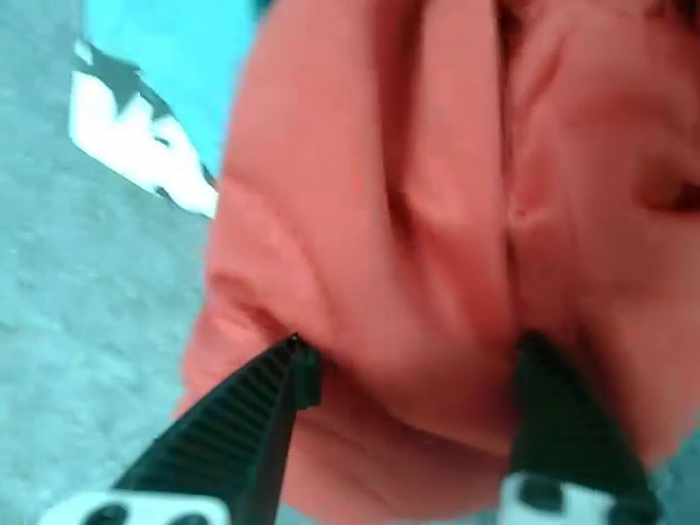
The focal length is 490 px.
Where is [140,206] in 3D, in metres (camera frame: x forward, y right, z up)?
(0.166, -0.070, 0.019)

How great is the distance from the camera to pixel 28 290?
0.545ft

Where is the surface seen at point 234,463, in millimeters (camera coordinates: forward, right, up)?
(87, -20, -35)

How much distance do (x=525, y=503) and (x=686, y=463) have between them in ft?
0.345

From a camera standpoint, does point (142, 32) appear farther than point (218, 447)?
Yes

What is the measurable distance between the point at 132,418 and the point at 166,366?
1.9 cm

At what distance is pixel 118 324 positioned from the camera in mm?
163

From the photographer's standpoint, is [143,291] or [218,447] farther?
[143,291]

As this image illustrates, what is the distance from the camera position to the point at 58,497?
158 millimetres

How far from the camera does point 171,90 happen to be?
5.10 inches

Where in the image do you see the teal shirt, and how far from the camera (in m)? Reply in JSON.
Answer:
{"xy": [165, 66], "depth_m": 0.124}

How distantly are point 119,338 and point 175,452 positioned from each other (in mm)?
88

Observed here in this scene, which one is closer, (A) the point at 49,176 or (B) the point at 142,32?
(B) the point at 142,32

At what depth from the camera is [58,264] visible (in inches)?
6.54

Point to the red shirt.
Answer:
(438,219)

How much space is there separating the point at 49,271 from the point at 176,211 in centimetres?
4.7

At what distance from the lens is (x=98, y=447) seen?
0.522ft

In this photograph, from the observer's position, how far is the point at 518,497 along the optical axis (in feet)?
0.243

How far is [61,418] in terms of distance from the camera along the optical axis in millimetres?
161
